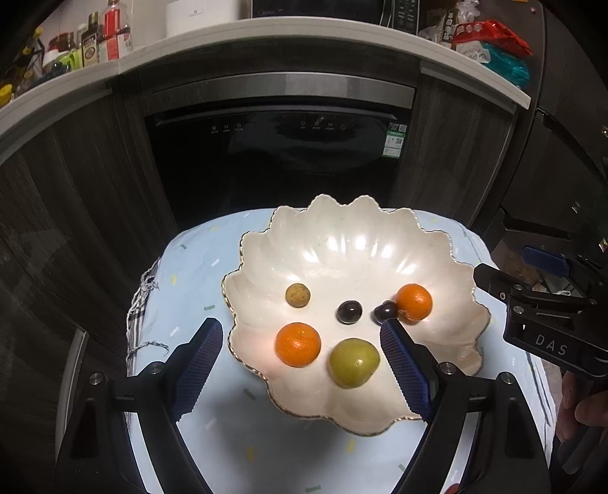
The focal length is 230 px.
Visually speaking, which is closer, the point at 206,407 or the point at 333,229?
the point at 206,407

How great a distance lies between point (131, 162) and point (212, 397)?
0.528m

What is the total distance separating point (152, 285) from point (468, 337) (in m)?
0.395

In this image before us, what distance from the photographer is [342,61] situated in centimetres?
31.5

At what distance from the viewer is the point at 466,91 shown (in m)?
0.316

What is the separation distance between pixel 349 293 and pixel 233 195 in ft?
1.339

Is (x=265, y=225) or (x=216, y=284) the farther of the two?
(x=265, y=225)

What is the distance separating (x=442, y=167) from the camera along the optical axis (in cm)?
47.9

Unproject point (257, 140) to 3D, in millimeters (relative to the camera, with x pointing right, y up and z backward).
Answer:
(-94, 250, -445)

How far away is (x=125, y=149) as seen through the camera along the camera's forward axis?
37.7cm

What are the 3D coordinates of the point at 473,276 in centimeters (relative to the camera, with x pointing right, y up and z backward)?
(13.0, -1.4, -14.1)

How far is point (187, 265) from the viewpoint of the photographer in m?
0.306

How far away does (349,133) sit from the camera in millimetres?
435

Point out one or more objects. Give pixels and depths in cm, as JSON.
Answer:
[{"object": "small tan fruit", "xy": [297, 295], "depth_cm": 25.5}, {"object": "white scalloped bowl", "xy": [342, 243], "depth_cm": 31.7}, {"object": "black dishwasher", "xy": [274, 151], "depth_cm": 46.8}, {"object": "green fruit", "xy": [353, 362], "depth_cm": 18.3}, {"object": "light blue cloth", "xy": [189, 274], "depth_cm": 29.7}]

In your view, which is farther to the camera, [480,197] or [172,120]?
[480,197]

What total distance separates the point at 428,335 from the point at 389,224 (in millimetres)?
159

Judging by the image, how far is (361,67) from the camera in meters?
0.321

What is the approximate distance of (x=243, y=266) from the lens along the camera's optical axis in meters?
0.237
